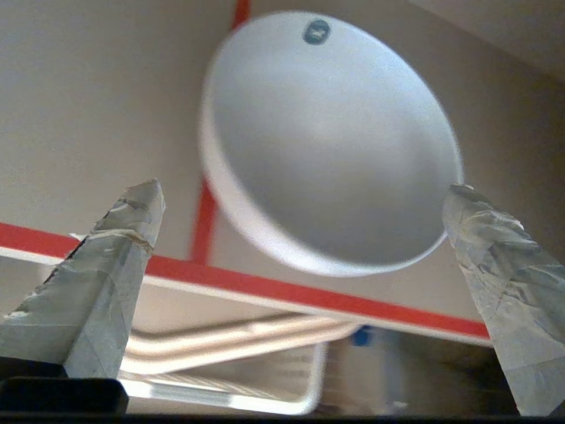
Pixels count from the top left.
Could you tell me how far apart point (170, 50) and point (178, 271) really are (mm)?
109
Could you tell me how far apart point (189, 101) and point (65, 152) really are (mm)?
61
Could you tell me how far apart point (381, 96) and point (528, 149) really are (mm)?
172
Tell me how far into the scene point (189, 101) sits, measured from the camera. Answer in mm.
185
Say the depth of point (381, 96). Answer in mm.
182
